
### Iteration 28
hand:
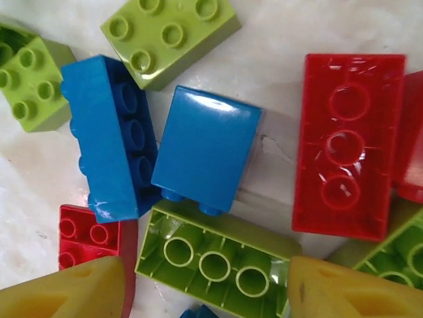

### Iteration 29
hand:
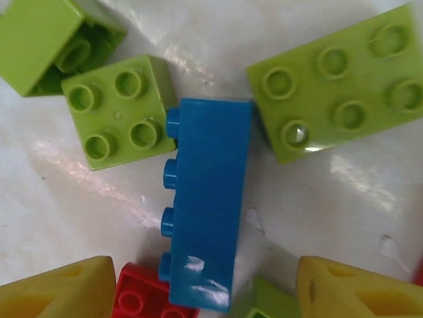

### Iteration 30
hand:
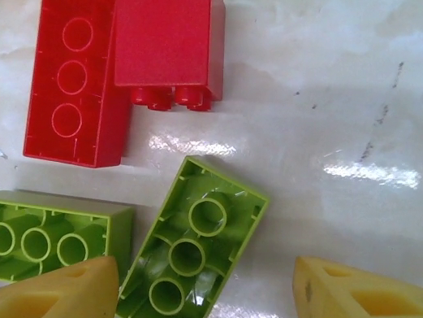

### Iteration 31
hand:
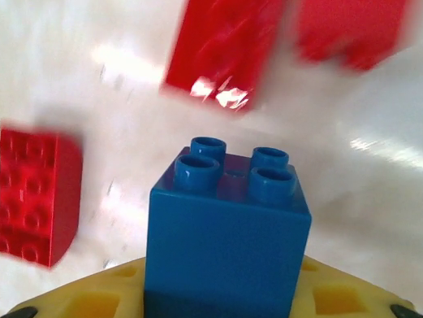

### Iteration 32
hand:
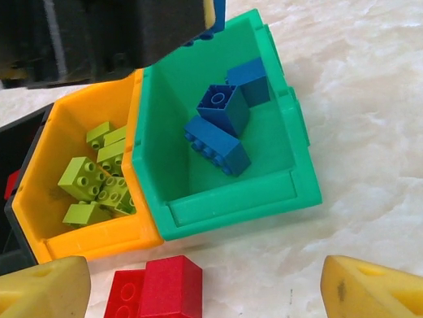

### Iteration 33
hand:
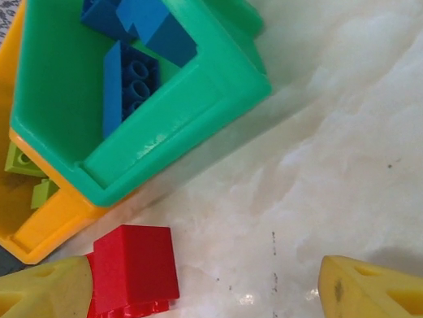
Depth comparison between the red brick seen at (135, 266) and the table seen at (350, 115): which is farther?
red brick

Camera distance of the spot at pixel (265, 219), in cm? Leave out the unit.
13.9

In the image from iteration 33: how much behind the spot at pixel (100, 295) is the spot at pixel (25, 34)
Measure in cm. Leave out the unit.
2.9

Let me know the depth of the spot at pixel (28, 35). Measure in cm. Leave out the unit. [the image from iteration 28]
15.0

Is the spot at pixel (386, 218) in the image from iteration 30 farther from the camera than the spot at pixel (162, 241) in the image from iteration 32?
no

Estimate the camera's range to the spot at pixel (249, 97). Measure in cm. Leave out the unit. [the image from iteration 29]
11.5

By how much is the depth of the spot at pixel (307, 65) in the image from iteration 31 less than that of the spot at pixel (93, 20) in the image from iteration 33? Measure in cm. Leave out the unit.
9.8

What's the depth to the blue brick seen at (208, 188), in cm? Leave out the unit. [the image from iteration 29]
9.1

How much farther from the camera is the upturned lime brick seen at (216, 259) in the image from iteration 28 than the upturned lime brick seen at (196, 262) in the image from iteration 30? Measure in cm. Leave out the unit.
2.1

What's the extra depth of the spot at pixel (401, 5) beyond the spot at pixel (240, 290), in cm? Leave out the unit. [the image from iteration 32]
9.8

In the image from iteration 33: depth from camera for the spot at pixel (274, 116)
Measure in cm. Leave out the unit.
14.7

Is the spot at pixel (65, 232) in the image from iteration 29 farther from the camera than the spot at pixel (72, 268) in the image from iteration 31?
no

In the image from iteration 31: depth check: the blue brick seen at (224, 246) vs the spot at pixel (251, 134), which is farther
spot at pixel (251, 134)

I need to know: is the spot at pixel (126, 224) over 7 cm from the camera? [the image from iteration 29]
yes

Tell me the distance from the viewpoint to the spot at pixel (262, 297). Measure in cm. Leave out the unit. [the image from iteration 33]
13.3

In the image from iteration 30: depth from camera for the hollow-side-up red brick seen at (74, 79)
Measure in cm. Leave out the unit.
11.8

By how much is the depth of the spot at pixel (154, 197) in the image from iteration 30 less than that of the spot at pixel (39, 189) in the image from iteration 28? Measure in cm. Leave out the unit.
3.5

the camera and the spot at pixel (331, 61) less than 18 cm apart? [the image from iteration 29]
yes

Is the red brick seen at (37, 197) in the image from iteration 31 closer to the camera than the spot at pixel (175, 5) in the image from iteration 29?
no

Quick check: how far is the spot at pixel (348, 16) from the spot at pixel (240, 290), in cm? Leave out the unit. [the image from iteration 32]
31.0

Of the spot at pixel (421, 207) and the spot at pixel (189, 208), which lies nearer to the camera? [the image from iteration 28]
spot at pixel (421, 207)

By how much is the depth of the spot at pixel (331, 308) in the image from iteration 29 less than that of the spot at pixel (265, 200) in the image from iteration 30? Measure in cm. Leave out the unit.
4.1

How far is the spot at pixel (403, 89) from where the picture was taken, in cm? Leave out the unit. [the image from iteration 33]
11.0

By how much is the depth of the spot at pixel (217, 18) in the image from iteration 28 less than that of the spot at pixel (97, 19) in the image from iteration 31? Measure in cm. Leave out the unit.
2.4

